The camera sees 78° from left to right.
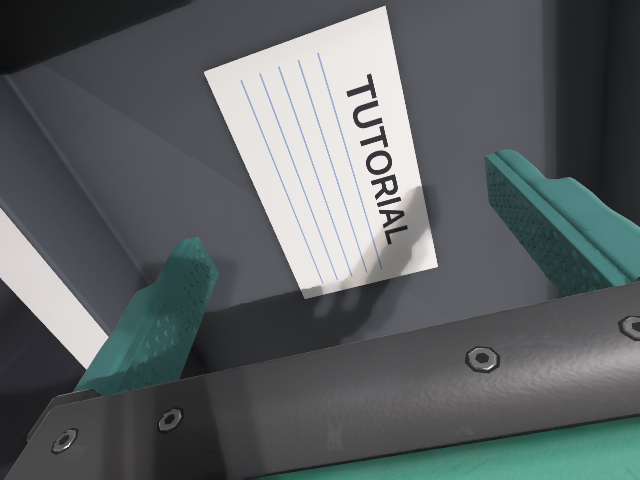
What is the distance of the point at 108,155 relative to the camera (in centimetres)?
18.3

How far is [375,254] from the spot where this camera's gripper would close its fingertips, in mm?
61

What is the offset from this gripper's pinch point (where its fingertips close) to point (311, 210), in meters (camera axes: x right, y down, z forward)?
(-0.012, -0.007, 0.042)

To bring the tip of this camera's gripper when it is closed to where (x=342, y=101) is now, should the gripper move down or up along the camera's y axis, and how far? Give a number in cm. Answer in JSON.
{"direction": "up", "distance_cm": 5.1}

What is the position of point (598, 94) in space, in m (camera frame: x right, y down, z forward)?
(0.118, -0.062, 0.166)

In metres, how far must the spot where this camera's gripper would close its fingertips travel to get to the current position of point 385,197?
0.046

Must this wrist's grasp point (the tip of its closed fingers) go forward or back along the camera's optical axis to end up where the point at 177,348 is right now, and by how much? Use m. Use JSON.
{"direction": "back", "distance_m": 0.029}

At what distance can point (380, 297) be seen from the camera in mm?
226

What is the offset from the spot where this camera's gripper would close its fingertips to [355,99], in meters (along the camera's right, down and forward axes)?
(0.008, -0.052, 0.013)

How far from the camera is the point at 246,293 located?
0.226 m

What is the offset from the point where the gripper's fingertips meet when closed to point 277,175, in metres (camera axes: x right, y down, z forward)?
(-0.027, -0.023, 0.032)

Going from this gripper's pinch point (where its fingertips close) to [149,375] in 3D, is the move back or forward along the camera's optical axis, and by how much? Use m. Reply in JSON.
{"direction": "back", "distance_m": 0.045}

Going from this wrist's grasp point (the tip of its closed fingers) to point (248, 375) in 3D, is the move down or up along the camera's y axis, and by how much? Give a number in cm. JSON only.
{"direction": "down", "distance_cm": 3.1}

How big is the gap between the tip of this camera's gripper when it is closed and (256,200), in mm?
58

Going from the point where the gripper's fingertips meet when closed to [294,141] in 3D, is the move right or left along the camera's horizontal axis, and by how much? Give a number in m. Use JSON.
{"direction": "left", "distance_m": 0.019}

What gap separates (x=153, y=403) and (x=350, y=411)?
3.7cm

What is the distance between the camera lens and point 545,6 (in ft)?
0.490

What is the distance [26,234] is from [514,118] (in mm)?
209

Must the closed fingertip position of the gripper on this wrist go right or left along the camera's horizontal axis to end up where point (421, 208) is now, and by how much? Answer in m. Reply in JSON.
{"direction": "right", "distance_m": 0.042}

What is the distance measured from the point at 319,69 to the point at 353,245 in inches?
3.43
